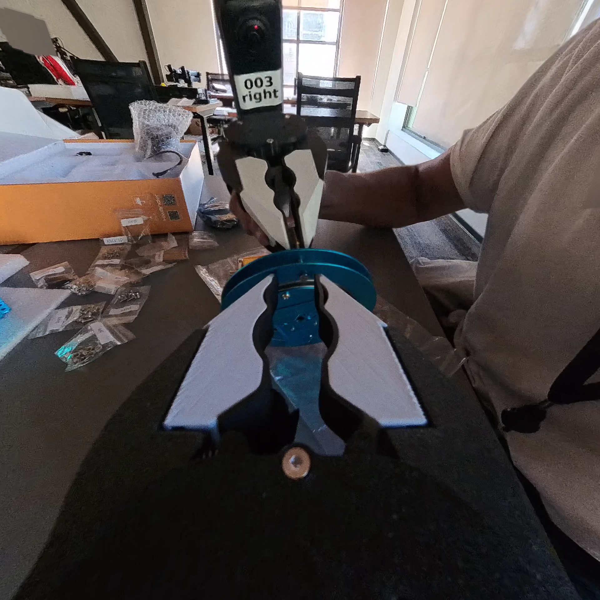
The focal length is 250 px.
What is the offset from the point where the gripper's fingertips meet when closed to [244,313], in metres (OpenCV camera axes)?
(-0.022, 0.020, -0.052)

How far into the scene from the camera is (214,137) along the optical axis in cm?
386.5

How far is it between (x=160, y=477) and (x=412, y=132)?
5.160 metres

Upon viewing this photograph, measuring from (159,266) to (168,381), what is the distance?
12.77 inches

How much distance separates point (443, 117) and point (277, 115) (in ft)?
12.815

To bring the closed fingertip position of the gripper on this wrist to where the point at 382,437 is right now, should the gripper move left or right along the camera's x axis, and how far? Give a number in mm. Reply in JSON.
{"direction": "right", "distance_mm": 21}

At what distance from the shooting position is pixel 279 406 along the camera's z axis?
0.700 ft

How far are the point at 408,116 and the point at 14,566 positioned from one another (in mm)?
5568

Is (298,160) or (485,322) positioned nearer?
(298,160)

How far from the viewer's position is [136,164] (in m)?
0.495

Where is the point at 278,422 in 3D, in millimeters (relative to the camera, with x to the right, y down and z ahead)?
(-18, 99, 203)

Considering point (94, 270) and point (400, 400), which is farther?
point (94, 270)

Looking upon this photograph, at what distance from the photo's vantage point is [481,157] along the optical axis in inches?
12.30

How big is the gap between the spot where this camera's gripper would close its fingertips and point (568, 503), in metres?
0.307

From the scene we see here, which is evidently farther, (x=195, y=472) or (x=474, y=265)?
(x=474, y=265)

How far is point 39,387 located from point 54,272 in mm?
183

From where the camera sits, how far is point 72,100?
1.967 meters

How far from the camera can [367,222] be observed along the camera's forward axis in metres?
0.440

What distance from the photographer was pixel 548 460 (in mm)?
238

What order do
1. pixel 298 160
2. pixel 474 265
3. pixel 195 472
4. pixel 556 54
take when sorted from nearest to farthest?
pixel 195 472
pixel 298 160
pixel 556 54
pixel 474 265

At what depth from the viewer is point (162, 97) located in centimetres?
228.3

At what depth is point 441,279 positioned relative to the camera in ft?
1.644

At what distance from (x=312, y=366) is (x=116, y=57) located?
7198mm

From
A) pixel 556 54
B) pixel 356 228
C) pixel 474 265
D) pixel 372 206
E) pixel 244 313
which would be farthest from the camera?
pixel 474 265

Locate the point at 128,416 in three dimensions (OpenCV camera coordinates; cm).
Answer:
(-4.3, 3.0, 6.4)

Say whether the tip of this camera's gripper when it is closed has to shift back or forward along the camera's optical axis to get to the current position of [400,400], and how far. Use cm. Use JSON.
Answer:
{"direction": "back", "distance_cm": 8.4}

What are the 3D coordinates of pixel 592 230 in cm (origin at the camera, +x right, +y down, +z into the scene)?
(23.5, -5.6, 20.2)
